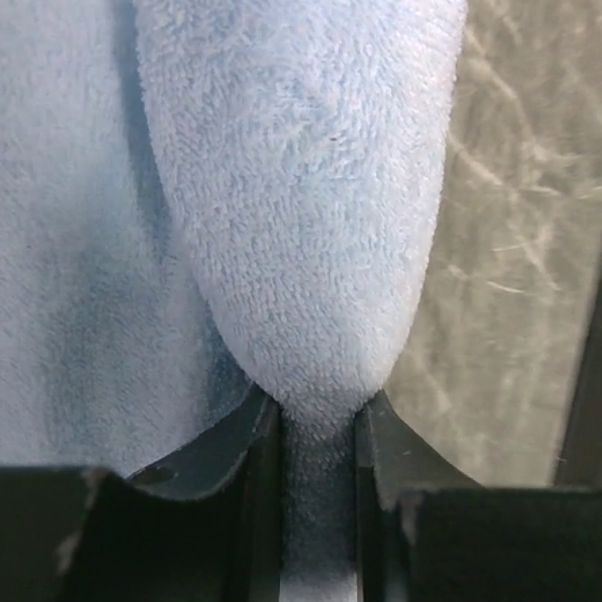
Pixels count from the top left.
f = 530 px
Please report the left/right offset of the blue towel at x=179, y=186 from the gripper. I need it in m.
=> left by 0.030 meters
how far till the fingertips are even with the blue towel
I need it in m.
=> 0.012 meters
